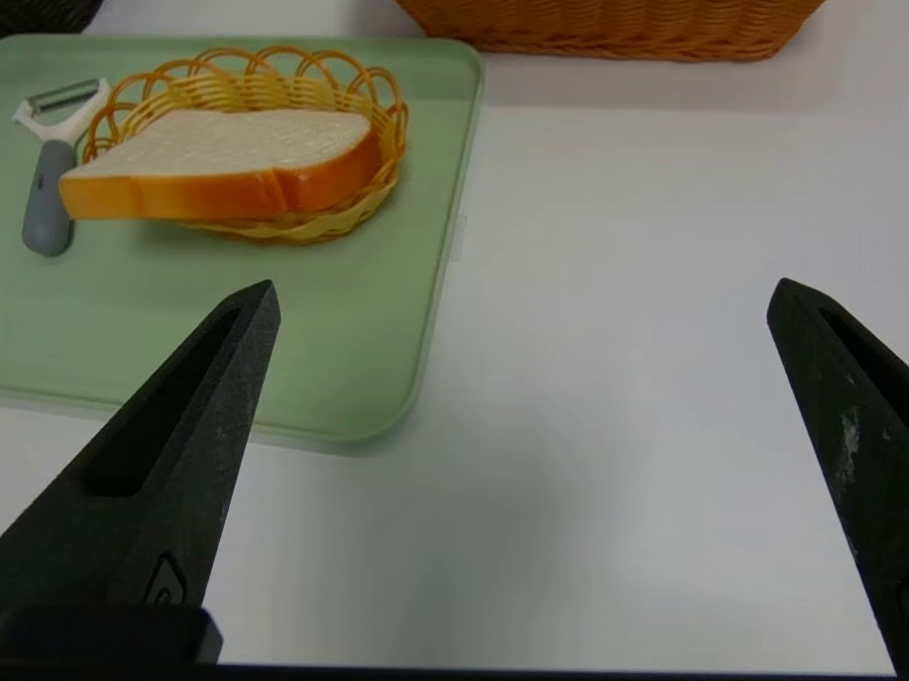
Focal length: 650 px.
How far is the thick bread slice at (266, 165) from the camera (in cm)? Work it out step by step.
Real size ~ 13.7 cm
Opposite edges: (83, 165), (380, 165)
Size in the image = 380 - 83 = 297 px
Distance = focal length * real size / size in the image = 650 * 13.7 / 297 = 30.0 cm
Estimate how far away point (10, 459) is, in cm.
32.9
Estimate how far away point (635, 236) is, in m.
0.34
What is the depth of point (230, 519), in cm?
30.1
